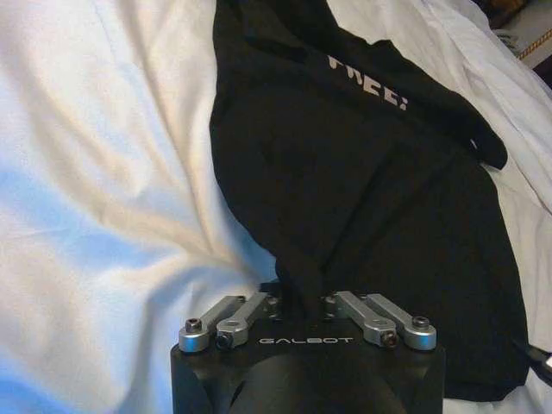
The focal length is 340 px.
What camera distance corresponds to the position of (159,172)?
220mm

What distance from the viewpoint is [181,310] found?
0.630 feet

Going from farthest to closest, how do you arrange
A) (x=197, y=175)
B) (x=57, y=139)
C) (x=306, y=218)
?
(x=306, y=218) > (x=197, y=175) > (x=57, y=139)

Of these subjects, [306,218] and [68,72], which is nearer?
[68,72]

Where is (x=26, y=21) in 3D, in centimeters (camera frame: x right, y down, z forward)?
(-16.3, -12.4, 21.8)

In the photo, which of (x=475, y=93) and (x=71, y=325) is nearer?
(x=71, y=325)

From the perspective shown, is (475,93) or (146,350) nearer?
(146,350)

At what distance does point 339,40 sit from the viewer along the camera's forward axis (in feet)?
1.51

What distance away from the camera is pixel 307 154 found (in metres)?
0.32

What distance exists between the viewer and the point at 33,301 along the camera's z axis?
0.16 m

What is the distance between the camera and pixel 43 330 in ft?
0.51

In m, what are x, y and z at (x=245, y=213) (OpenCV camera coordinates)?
(-0.023, 0.000, 0.241)

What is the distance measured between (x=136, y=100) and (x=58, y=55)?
0.176 feet

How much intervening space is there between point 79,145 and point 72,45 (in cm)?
8.2

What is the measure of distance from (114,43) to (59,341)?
206 mm

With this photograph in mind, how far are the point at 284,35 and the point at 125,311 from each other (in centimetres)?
34.3

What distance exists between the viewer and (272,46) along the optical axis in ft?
1.22

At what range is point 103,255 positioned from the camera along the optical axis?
18.2 centimetres

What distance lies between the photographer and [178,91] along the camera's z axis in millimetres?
261

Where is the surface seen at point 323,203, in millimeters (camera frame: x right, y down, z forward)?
(41, -9, 306)

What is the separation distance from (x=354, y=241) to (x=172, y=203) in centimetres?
17.1

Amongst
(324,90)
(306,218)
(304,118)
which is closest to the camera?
(306,218)

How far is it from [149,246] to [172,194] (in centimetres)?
4.0
